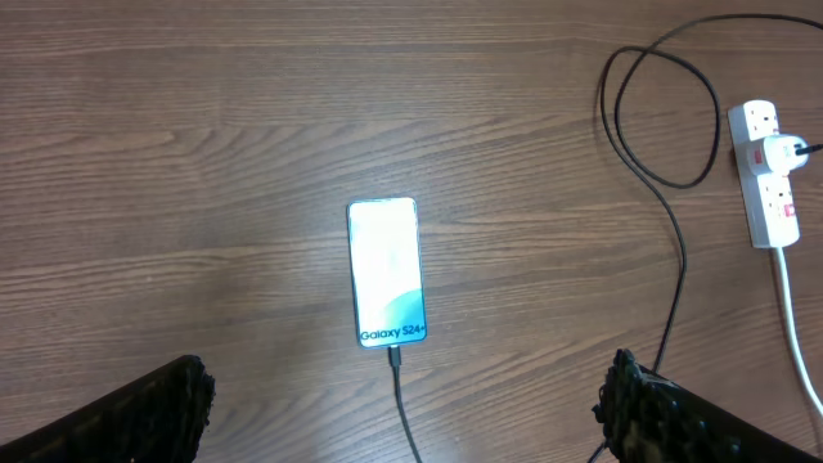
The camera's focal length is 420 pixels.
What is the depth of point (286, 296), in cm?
43.5
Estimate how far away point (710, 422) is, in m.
0.066
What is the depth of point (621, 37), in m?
0.561
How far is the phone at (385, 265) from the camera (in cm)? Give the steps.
True size ≈ 15.5 cm
Edge pixels: (380, 200), (392, 344)
Size in pixels = √((392 - 380)² + (344 - 200)²) = 144 px
Distance from the camera = focal length × true size / size in pixels = 420 × 15.5 / 144 = 45.2 cm
